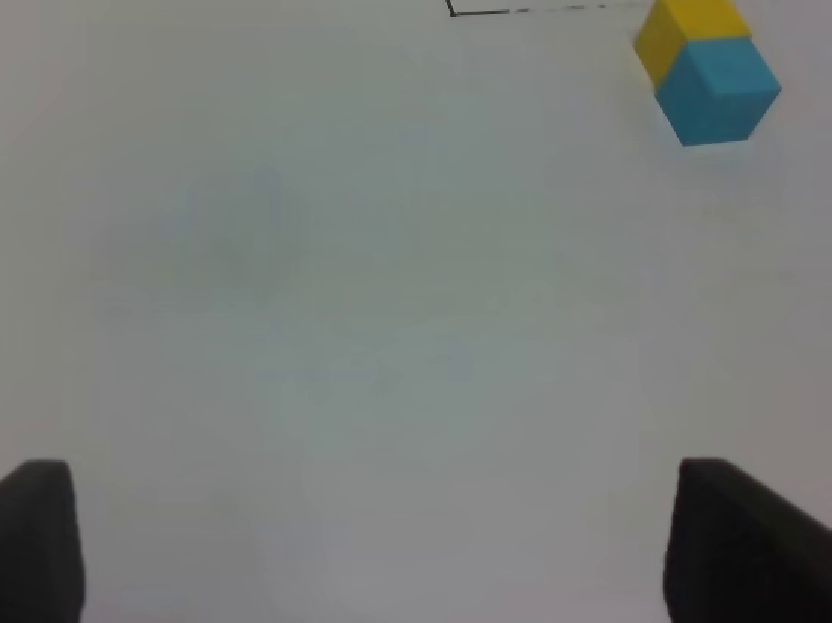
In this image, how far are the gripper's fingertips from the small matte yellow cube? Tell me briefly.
Roughly 44.0 cm.
